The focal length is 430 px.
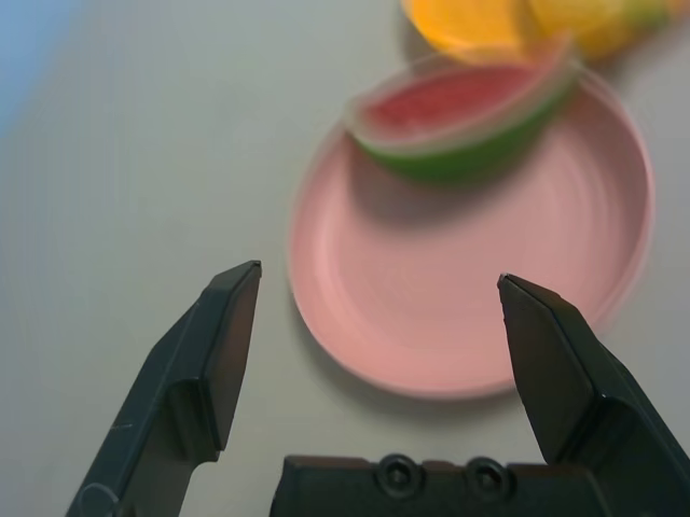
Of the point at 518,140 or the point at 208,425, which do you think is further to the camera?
the point at 518,140

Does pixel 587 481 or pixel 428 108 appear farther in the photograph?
pixel 428 108

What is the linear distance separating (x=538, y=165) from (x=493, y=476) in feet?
0.695

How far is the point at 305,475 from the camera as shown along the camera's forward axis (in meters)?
0.061

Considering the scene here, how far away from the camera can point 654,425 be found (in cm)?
7.2

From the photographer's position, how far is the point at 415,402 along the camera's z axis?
221mm

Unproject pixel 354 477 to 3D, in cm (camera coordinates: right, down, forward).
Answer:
(0.1, 3.1, 6.1)

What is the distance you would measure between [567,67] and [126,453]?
0.853ft

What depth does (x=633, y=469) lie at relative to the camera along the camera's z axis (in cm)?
7.5

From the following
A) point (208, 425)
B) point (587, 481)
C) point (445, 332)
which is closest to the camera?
point (587, 481)

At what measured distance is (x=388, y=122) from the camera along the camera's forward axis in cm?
27.3

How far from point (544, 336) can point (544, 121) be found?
17.8 centimetres

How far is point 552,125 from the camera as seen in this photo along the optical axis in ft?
0.773

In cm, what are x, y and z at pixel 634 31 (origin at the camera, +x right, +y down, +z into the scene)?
(15.5, -12.3, 22.7)

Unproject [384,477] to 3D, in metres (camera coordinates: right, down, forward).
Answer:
(0.006, 0.031, 0.061)

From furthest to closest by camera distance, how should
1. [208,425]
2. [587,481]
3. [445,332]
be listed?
[445,332] → [208,425] → [587,481]

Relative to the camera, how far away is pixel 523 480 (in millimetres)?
61

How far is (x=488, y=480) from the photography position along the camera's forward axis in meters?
0.062

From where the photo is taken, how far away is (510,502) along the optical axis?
0.058 m

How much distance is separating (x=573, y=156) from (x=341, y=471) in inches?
8.84

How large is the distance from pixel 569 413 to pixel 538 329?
0.069 feet

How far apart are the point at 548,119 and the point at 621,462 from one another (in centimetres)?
20.4

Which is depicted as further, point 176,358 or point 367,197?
point 367,197
